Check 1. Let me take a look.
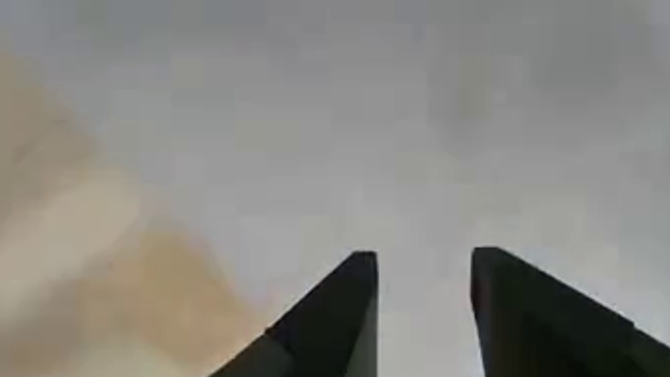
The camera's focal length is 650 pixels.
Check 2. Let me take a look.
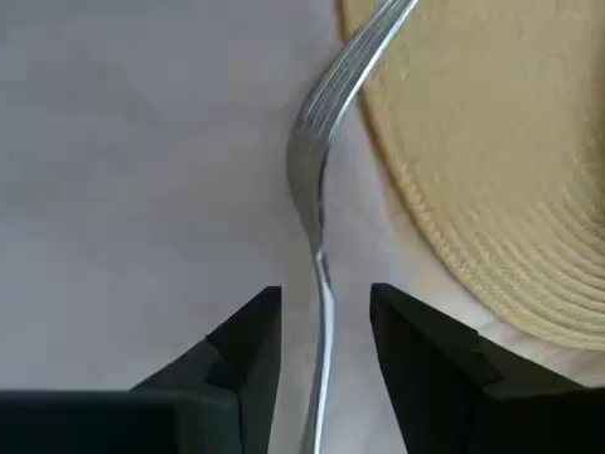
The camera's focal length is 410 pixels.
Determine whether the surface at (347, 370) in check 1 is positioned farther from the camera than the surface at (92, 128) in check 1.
no
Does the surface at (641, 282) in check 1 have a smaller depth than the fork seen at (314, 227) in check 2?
no
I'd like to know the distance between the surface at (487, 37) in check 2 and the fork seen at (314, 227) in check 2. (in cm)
roughly 8.8cm
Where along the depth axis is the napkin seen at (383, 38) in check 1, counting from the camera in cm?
roughly 13.5cm
